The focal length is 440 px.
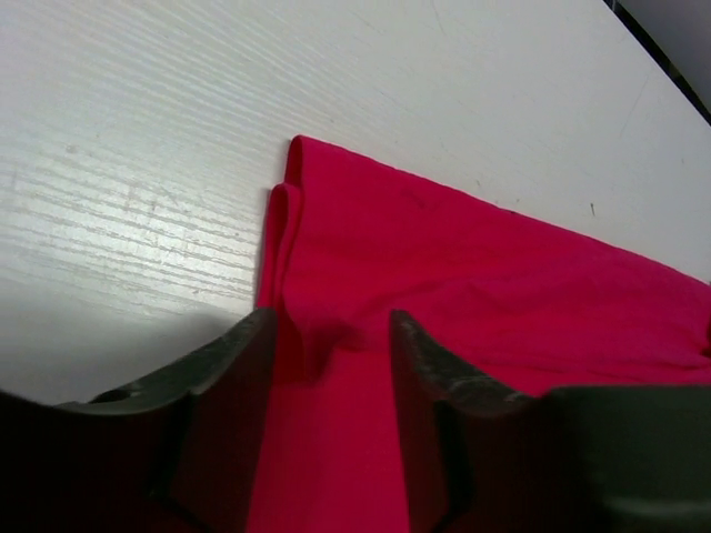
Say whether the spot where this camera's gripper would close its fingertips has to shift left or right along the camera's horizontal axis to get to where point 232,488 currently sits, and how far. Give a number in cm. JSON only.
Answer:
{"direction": "left", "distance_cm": 2.1}

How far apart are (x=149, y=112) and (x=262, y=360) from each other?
0.343ft

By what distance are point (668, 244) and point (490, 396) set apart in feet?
1.388

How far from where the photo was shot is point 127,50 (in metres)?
0.159

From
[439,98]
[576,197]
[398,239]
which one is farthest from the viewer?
[576,197]

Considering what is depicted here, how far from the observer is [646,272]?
337 mm

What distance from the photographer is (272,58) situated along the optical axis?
0.190 meters

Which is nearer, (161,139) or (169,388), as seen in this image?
(169,388)

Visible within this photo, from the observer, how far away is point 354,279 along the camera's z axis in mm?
200

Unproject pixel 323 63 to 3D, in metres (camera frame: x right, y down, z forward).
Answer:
(-0.011, -0.098, 0.205)

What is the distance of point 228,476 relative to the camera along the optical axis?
0.312ft

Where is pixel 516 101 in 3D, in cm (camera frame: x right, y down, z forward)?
(11.0, -11.0, 28.2)

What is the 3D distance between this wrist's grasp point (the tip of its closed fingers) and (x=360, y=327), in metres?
0.049

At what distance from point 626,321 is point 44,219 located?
0.366m

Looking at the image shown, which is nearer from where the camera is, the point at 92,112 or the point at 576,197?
the point at 92,112

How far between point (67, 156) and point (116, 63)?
3.9cm

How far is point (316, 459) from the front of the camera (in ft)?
0.627

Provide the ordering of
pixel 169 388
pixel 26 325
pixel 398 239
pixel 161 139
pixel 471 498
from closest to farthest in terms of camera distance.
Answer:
pixel 471 498
pixel 169 388
pixel 26 325
pixel 161 139
pixel 398 239

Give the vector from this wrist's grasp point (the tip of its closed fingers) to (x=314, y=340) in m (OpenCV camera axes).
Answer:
(-0.008, 0.013, 0.036)

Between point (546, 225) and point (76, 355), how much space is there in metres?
0.265

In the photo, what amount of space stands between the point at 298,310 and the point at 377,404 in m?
0.064

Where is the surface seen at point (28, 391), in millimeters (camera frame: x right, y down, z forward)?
(-104, 39, 141)

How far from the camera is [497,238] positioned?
9.93 inches

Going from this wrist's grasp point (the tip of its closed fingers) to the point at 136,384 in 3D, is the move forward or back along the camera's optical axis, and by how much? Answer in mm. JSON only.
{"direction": "back", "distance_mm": 66}

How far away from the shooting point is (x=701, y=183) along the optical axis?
44.4cm

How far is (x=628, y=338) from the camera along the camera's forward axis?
1.066 ft

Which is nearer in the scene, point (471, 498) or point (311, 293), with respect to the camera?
point (471, 498)
